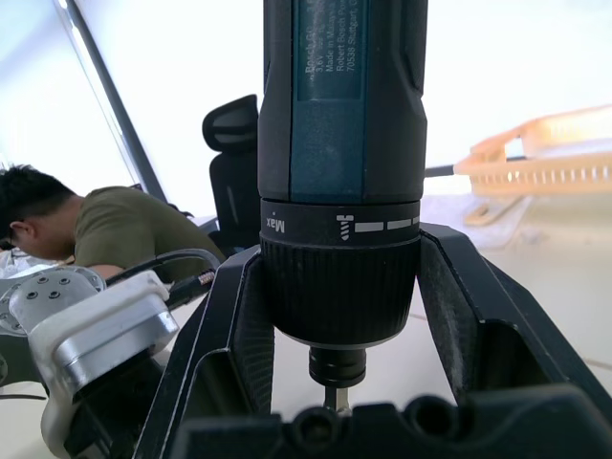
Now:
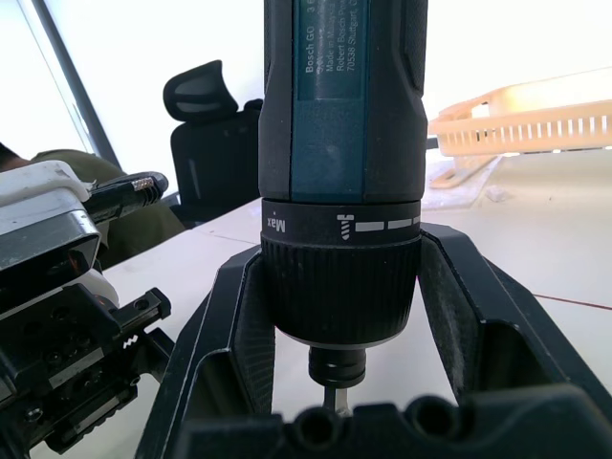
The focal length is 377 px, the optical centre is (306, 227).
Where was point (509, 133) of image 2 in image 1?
[541, 177]
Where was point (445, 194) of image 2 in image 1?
[478, 233]
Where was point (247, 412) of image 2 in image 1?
on the gripper
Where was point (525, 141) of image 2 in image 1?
[558, 184]
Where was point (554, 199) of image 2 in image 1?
[591, 241]
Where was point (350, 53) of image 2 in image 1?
moved
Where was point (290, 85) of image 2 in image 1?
on the gripper
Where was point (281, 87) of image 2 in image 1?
on the gripper
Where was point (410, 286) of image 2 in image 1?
on the gripper
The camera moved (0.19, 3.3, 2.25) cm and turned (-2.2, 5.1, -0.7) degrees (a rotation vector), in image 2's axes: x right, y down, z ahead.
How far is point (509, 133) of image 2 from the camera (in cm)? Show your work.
Match in image 1: (541, 177)
Lens distortion: small
With the camera's turn undone = (541, 177) rotated by (2.2, -5.1, 0.7) degrees = (499, 168)
Parallax in y = 168 - 133 = 35 px
Pixels from centre = 168 - 227 = -59 px
Depth = (focal length * move down - pixels from centre * move ahead) / parallax = (377 * 3.3 - (-59) * 2.25) / 35 = (1244.1 - (-132.75)) / 35 = 1376.85 / 35 = 39.3 cm
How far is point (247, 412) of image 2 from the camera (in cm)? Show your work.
Match in image 1: it moves with the camera, so can't triangulate
Depth by eye ~ 6.7 cm
